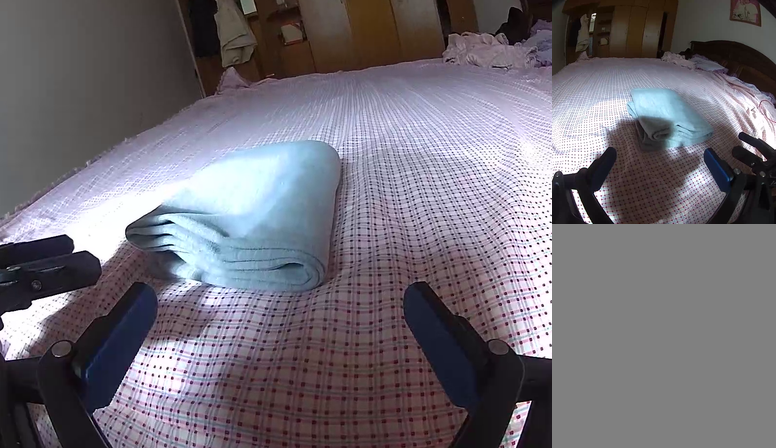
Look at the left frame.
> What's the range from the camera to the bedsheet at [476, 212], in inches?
8 inches
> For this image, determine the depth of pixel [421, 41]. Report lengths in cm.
218 centimetres
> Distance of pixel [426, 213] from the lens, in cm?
23 centimetres
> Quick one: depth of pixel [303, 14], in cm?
239 centimetres
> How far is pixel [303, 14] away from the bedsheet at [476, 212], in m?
2.96 metres
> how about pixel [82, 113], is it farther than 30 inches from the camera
yes
